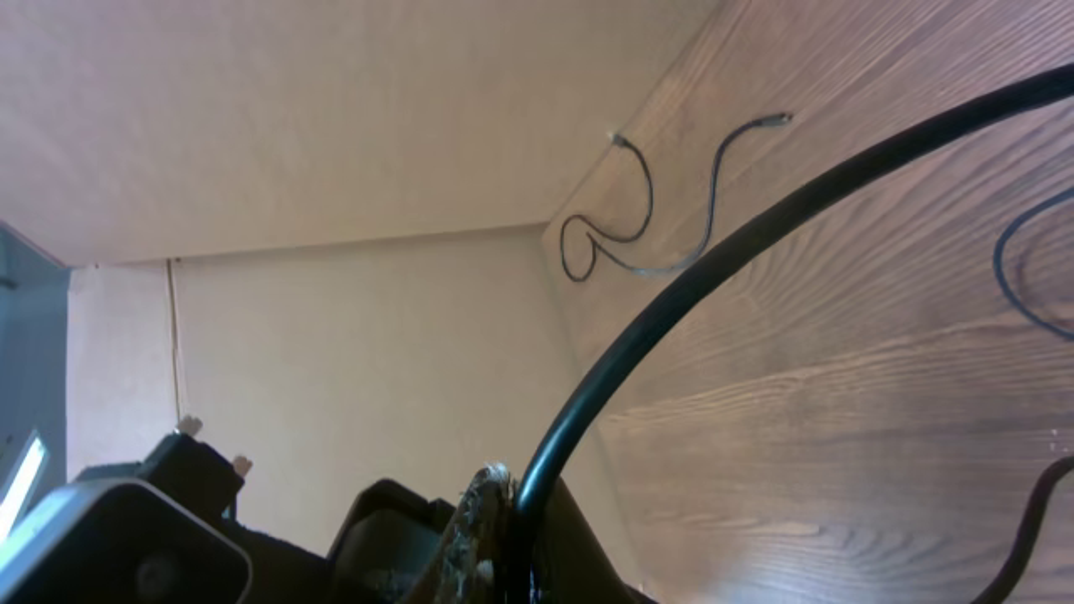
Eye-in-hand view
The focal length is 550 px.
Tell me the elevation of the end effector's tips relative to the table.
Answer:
about 41.5 centimeters
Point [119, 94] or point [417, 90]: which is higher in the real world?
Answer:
point [119, 94]
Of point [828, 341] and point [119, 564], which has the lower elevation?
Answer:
point [828, 341]
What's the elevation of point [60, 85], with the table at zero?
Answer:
about 61.4 centimeters
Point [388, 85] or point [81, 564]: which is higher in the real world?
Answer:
point [81, 564]
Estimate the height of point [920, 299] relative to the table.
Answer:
about 0.0 centimeters
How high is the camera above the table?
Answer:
about 44.5 centimeters
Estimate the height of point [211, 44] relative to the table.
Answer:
about 48.6 centimeters
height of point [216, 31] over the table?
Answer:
about 48.0 centimeters
